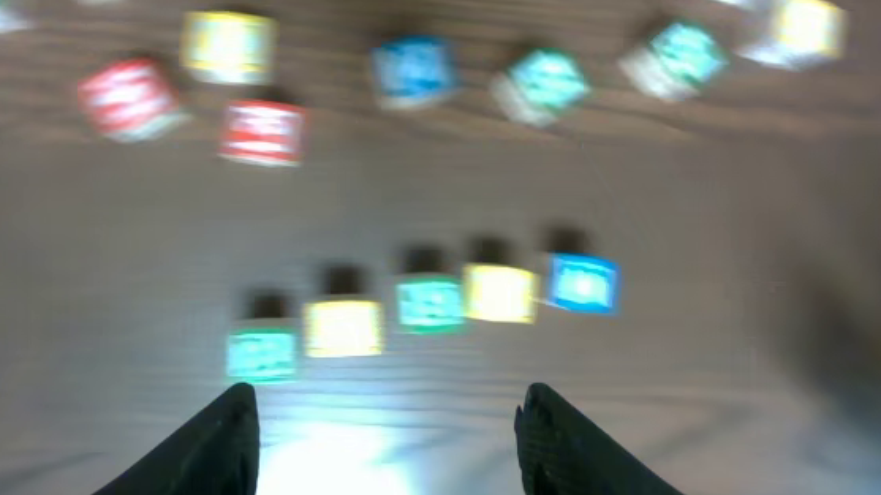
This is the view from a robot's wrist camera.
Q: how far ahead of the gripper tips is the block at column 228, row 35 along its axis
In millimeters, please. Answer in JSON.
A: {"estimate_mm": 215}
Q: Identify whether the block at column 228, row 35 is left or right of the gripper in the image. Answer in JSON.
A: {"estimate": "left"}
